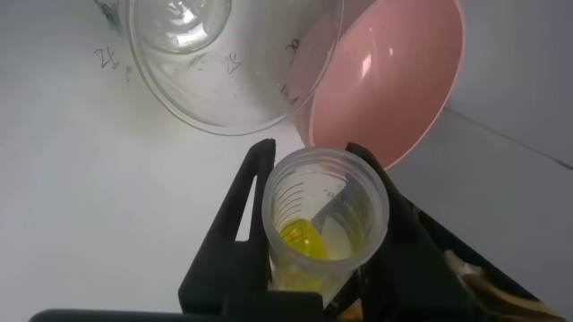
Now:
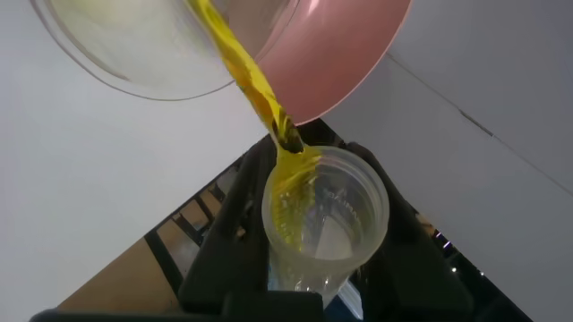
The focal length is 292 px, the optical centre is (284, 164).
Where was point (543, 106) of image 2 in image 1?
out of view
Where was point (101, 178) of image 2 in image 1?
[181, 236]
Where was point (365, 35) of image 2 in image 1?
[421, 90]
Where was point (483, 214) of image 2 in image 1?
out of view
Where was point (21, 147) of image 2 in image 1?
[123, 203]
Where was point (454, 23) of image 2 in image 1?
[521, 68]
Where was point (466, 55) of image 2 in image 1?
[545, 97]
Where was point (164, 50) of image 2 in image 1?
[236, 120]
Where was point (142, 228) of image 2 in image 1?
hidden
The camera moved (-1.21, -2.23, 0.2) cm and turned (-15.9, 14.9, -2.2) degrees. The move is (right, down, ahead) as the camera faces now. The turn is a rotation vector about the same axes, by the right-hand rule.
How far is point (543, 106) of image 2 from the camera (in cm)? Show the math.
Same point in image 1: out of view, so can't triangulate
Depth by eye ≈ 26.8 cm
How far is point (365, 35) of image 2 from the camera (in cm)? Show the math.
Same point in image 1: (421, 90)
Lens distortion: small
Corrected for the turn = (421, 90) rotated by (15.9, -14.9, 2.2) degrees = (350, 10)
Parallax in y = 10 − 35 = -25 px
Pixels from centre = 10 − 164 = -154 px
Depth = (focal length × move down − pixels from centre × move ahead) / parallax = (292 × (-2.23) − (-154) × 0.2) / (-25) = (-651.16 − (-30.8)) / (-25) = -620.36 / (-25) = 24.8 cm
